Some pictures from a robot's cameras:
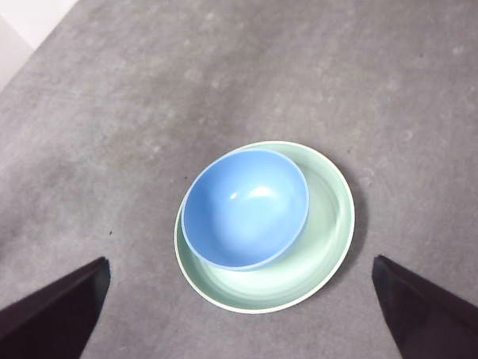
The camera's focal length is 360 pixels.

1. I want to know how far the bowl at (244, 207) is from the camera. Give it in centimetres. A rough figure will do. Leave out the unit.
43
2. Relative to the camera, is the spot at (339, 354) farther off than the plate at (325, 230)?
No.
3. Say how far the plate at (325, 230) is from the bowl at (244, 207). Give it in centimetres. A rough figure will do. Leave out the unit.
10
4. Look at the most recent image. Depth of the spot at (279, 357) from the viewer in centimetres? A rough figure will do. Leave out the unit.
33
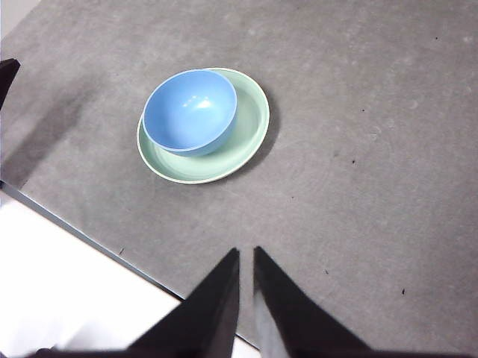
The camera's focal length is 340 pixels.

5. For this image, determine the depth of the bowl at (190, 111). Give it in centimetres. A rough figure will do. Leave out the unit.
50
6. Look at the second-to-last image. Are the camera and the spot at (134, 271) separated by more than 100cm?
No.
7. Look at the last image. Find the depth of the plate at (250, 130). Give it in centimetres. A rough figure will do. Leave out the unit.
48
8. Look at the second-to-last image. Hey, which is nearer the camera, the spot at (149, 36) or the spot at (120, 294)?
spot at (120, 294)
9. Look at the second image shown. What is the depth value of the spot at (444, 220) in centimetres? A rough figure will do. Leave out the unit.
39
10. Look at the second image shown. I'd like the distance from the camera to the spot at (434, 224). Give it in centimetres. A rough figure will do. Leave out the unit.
39
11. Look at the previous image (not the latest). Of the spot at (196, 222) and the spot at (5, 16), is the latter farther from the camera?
Yes.
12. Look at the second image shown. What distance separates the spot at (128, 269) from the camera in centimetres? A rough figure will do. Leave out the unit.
44
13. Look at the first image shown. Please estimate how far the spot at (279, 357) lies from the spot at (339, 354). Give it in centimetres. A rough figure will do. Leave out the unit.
5
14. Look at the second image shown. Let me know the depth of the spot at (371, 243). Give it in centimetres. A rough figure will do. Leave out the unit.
40
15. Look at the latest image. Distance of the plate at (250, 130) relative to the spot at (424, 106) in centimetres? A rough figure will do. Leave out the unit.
24
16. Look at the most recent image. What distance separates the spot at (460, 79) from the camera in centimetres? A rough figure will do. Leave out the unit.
46
